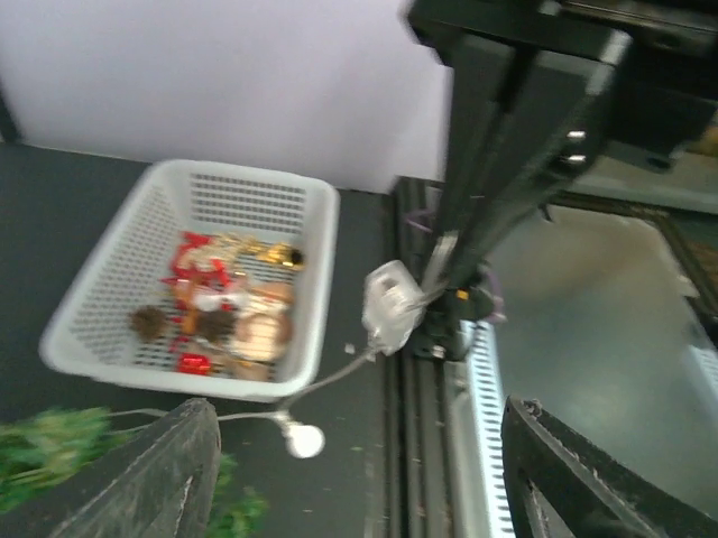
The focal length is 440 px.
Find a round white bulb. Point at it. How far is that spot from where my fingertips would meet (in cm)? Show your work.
Where the fingertips would meet: at (363, 423), depth ~ 9.6 cm
Round white bulb: at (305, 439), depth ~ 50.1 cm
Forward = object depth - fingertip depth = 50.1 - 9.6 = 40.5 cm
Right of the fingertips ~ -6.4 cm
Down from the fingertips ~ 15.9 cm
Distance = sqrt(forward**2 + right**2 + down**2) = sqrt(40.5**2 + (-6.4)**2 + 15.9**2) = 44.0 cm
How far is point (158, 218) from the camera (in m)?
0.614
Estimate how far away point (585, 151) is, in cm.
15.7
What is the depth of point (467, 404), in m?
0.561
